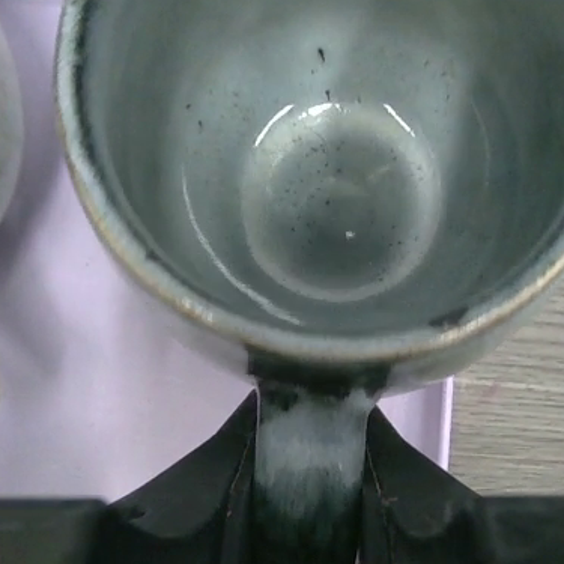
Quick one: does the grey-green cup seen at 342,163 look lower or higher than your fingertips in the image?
In the image, the grey-green cup seen at 342,163 appears higher than the fingertips.
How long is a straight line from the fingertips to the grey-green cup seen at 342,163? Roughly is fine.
Distance is 0.06 metres.
